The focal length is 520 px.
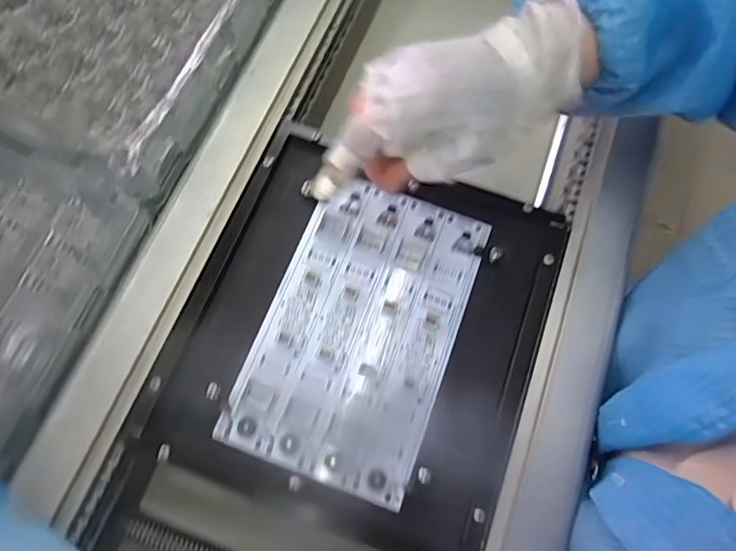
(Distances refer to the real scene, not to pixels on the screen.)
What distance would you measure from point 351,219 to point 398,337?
9.6cm

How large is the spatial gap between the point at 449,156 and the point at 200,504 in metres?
0.322

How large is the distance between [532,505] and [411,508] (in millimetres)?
81

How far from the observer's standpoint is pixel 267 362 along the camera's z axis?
352 mm

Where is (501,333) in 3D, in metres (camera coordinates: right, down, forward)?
(0.100, 0.043, 0.387)

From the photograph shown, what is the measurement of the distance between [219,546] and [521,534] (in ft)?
0.721

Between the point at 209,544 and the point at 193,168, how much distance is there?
0.282 m

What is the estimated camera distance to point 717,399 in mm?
251

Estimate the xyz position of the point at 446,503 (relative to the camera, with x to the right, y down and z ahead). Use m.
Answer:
(0.052, 0.152, 0.345)

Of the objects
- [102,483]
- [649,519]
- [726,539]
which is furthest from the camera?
[102,483]

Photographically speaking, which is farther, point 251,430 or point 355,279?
point 355,279

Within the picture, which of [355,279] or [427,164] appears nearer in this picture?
[427,164]

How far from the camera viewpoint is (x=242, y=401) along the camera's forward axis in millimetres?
344

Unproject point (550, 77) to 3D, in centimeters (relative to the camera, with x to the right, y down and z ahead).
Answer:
(10.0, -10.9, 28.4)

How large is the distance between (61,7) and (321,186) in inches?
9.95

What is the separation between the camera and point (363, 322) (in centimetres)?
36.7

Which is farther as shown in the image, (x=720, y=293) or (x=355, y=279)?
(x=355, y=279)

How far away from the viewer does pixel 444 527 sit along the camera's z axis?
332mm

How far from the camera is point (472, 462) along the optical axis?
0.360 meters

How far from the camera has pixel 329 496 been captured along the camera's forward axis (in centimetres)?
32.6

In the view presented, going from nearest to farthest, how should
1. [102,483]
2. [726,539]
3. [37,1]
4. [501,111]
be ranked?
[726,539]
[501,111]
[102,483]
[37,1]

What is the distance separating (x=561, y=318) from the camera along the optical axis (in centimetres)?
38.6

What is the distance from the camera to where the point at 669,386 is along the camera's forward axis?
10.95 inches
